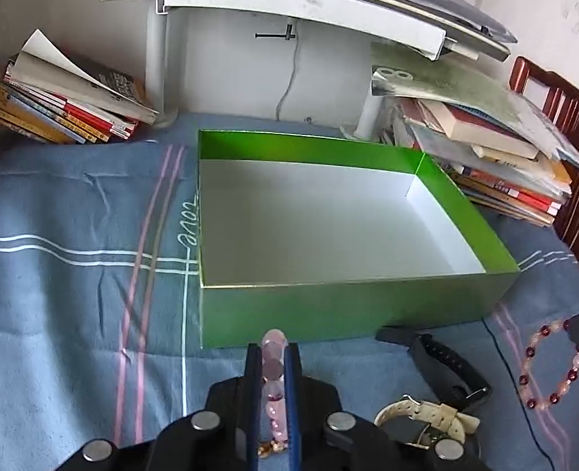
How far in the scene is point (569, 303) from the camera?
360mm

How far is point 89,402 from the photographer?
7.25 inches

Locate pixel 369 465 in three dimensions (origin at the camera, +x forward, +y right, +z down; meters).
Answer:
(0.060, 0.017, 0.047)

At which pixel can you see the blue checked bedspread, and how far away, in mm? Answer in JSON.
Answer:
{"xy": [14, 301], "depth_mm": 224}

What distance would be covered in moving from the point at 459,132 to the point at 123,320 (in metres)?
0.399

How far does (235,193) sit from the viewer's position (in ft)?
1.237

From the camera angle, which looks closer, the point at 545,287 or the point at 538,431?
the point at 538,431

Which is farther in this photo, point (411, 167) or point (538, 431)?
point (411, 167)

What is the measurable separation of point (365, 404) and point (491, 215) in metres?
0.366

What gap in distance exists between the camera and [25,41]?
1.305 ft

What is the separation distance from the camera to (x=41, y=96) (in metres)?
0.346

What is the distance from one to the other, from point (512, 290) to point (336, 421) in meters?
0.363

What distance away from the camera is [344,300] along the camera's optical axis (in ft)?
0.739

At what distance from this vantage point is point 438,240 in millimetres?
384

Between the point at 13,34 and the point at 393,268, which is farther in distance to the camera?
the point at 13,34

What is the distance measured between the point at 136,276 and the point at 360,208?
0.258m

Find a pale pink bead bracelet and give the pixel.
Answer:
(273, 365)

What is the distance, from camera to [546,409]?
238 millimetres

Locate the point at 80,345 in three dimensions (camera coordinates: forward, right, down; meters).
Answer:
(0.214, -0.153, 0.078)
